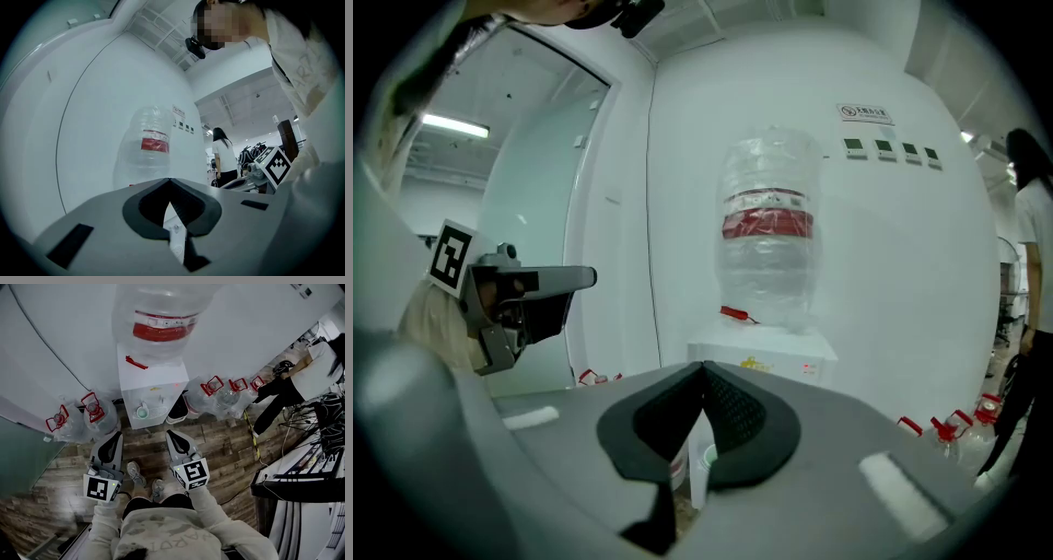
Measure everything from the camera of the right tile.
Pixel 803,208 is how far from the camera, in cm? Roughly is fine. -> 31
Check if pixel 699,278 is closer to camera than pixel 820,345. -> no
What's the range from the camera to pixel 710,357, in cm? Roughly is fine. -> 33
